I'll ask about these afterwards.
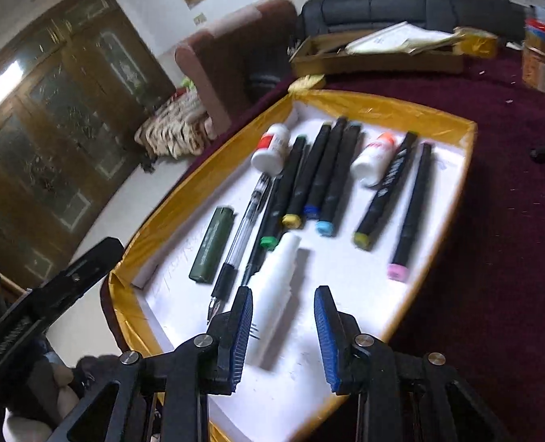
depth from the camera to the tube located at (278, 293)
16 cm
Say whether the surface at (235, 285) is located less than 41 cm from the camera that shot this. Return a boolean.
true
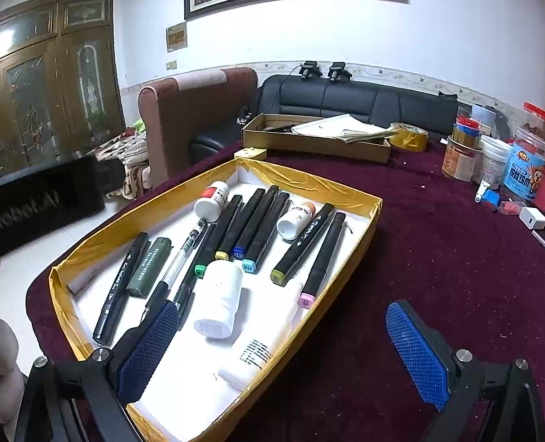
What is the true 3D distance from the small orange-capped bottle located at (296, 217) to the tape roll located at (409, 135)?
47 cm
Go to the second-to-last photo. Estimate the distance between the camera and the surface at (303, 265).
18 cm
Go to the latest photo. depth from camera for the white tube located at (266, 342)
14 cm
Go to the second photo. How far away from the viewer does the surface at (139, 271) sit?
22 cm
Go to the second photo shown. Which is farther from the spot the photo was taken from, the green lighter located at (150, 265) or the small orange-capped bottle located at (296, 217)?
the small orange-capped bottle
